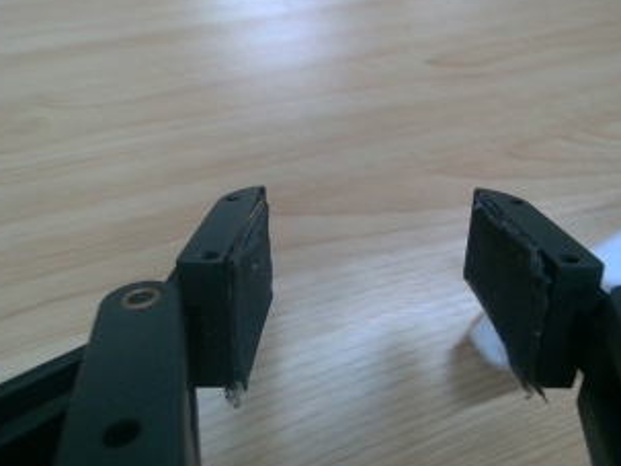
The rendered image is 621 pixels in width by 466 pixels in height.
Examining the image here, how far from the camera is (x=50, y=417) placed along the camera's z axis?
0.209 ft

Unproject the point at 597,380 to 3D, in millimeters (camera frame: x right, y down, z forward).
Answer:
(48, 25, 71)

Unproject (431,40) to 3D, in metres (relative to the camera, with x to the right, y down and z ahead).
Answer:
(0.055, -0.087, 0.197)

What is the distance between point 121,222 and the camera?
146 millimetres

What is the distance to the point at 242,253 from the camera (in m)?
0.084

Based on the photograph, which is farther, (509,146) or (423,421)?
(509,146)

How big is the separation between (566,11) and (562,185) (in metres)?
0.113

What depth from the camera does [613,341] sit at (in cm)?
6.5

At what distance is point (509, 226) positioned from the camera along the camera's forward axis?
0.087 metres

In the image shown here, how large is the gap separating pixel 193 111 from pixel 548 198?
136 mm

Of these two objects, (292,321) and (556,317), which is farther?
(292,321)

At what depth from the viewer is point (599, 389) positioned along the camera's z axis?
70mm

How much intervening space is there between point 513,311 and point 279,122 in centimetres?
11.5

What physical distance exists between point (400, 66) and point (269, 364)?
0.439 feet

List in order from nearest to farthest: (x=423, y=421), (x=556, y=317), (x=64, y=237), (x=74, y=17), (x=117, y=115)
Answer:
(x=556, y=317)
(x=423, y=421)
(x=64, y=237)
(x=117, y=115)
(x=74, y=17)

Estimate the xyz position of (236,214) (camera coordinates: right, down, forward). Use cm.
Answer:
(-1.5, -0.4, 9.2)

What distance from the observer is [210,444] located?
11.6 cm

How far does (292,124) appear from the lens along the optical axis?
6.68 inches

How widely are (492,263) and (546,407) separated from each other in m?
0.060

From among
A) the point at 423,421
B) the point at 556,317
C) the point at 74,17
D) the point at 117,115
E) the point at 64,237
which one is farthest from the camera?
the point at 74,17

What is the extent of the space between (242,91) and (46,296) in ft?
0.325

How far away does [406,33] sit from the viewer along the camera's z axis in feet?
0.650

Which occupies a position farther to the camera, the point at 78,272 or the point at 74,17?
the point at 74,17
